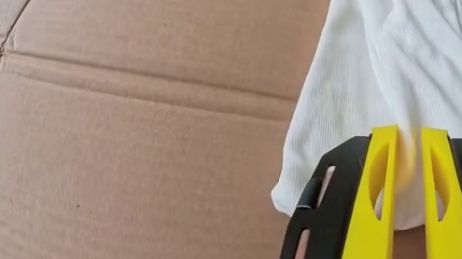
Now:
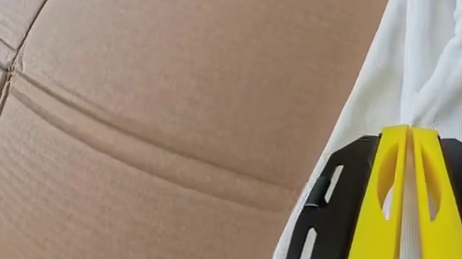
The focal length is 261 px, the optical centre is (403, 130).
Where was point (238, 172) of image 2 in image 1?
[240, 89]
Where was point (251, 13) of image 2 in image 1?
out of view
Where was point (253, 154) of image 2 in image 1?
[251, 74]
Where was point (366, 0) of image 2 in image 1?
out of view
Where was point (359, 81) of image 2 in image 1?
[329, 19]
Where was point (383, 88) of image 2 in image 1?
[349, 22]
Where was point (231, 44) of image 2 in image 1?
[219, 0]
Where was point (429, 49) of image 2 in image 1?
out of view
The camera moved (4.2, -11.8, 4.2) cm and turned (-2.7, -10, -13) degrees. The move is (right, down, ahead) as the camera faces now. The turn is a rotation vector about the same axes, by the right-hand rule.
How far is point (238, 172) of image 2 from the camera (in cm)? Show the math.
Same point in image 1: (240, 89)
Lens distortion: too large to triangulate
Depth by eye ≈ 20.2 cm
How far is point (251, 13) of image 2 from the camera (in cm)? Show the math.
Same point in image 1: out of view, so can't triangulate
Depth by eye ≈ 23.8 cm
